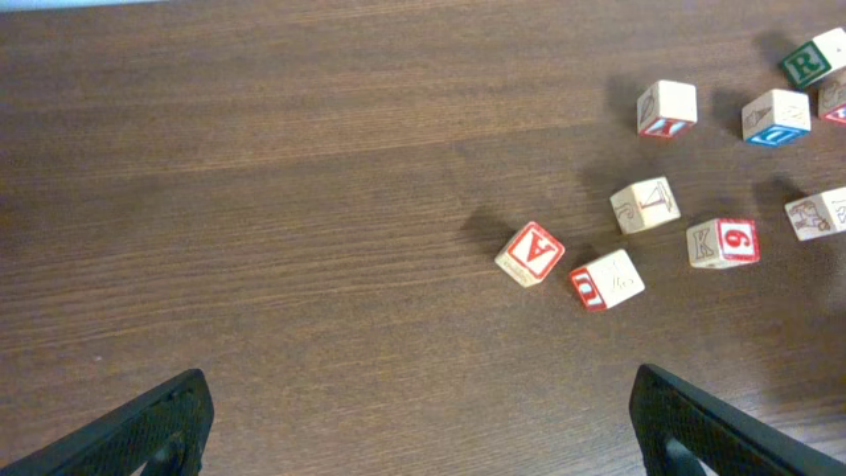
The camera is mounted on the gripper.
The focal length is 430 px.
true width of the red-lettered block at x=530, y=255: 1.2 inches.
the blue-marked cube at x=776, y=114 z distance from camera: 12.8 inches.
